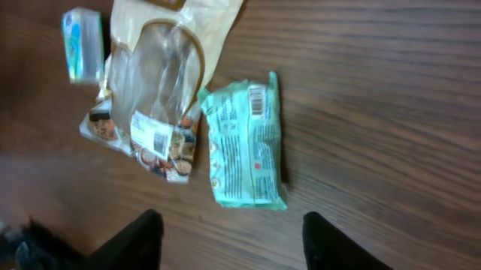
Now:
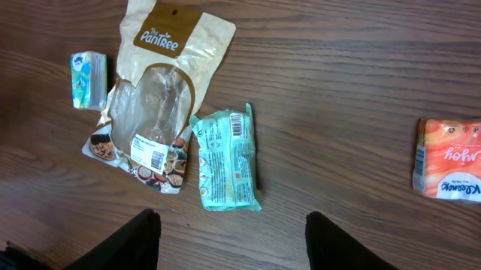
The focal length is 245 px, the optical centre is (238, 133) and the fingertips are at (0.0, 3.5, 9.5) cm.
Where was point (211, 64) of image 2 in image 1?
[224, 18]
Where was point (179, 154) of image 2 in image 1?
[187, 135]
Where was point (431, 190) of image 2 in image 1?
out of view
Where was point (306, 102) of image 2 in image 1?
[353, 70]
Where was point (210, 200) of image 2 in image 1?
[222, 194]
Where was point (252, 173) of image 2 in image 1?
[275, 164]
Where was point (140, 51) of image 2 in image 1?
[135, 4]
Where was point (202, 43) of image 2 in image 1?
out of view
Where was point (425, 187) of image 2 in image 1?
out of view
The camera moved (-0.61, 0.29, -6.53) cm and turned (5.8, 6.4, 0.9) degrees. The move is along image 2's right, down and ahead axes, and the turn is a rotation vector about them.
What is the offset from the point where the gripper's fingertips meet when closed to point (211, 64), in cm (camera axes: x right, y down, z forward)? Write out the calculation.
Same point in image 1: (224, 18)
Lens distortion: small
Corrected for the turn = (224, 18) rotated by (-5.8, -6.4, -0.9) degrees = (196, 46)
Shift in y = 46 - 64 = -18 px
Pixels from centre = 46 - 133 = -87 px
Depth = (focal length × move down - pixels from centre × move ahead) / shift = (245 × 0.29 - (-87) × (-6.53)) / (-18) = (71.05 - 568.11) / (-18) = -497.06 / (-18) = 27.6 cm
Right of the camera = (x - centre x) × depth / focal length = (211 - 238) × 27.6 / 245 = -3.0 cm
Down from the camera = (y - centre y) × depth / focal length = (64 - 133) × 27.6 / 245 = -7.8 cm
Offset = (right, down, depth) - fingertips = (-3.0, -7.8, 27.6) - (0.0, 3.5, 9.5) = (-3.0, -11.3, 18.1) cm
Between the fingers? no
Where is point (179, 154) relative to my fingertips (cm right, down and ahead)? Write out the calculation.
Same point in image 1: (187, 135)
Lens distortion: small
Corrected for the turn = (187, 135) rotated by (-5.8, -6.4, -0.9) degrees = (157, 161)
Shift in x = 157 - 179 = -22 px
Pixels from centre = 157 - 238 = -81 px
Depth = (focal length × move right - pixels from centre × move ahead) / shift = (245 × (-0.61) - (-81) × (-6.53)) / (-22) = (-149.45 - 528.93) / (-22) = -678.38 / (-22) = 30.8 cm
Right of the camera = (x - centre x) × depth / focal length = (179 - 238) × 30.8 / 245 = -7.4 cm
Down from the camera = (y - centre y) × depth / focal length = (154 - 133) × 30.8 / 245 = 2.6 cm
Offset = (right, down, depth) - fingertips = (-7.4, 2.6, 30.8) - (0.0, 3.5, 9.5) = (-7.4, -0.9, 21.3) cm
Between the fingers? no
